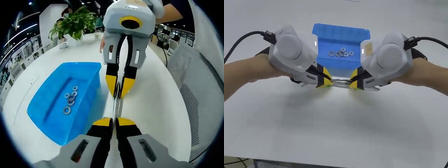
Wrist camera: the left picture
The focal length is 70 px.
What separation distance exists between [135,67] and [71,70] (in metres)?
0.166

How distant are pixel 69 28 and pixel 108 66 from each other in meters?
0.475

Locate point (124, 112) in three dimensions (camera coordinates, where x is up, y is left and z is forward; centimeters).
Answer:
(-5.4, -2.3, 13.4)

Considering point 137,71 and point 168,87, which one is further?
point 137,71

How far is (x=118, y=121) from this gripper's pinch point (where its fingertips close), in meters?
0.018

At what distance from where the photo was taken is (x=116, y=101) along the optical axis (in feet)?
0.497

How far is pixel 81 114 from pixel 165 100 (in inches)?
7.33

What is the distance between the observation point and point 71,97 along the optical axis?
0.487ft

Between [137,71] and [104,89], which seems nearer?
[104,89]

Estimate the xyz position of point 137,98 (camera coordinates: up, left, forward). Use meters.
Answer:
(-0.032, -0.054, 0.157)

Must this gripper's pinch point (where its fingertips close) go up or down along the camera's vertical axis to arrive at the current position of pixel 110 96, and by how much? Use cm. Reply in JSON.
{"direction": "up", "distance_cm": 3.3}

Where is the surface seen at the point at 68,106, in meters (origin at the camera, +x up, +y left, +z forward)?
(-0.047, 0.098, 0.134)

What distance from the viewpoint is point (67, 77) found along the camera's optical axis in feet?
0.631

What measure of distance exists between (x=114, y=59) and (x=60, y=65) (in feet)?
0.501

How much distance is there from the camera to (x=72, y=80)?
0.193 metres

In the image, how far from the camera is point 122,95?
0.146 meters

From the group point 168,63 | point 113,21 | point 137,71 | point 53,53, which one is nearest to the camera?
point 113,21

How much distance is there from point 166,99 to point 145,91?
63 mm

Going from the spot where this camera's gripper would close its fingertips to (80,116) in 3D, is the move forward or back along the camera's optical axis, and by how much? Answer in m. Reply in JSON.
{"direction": "back", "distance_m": 0.023}

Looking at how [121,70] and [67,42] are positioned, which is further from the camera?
[67,42]

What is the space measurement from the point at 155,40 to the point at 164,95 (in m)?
5.282

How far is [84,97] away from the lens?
0.347 ft

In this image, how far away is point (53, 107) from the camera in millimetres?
125

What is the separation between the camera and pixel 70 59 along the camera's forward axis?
311 millimetres

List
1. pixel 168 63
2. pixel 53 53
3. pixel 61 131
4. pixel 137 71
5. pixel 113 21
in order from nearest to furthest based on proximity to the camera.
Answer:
pixel 113 21 < pixel 61 131 < pixel 137 71 < pixel 168 63 < pixel 53 53

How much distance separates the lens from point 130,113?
0.435 feet

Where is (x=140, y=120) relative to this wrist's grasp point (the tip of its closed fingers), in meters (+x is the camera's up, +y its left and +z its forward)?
(-0.010, -0.049, 0.005)
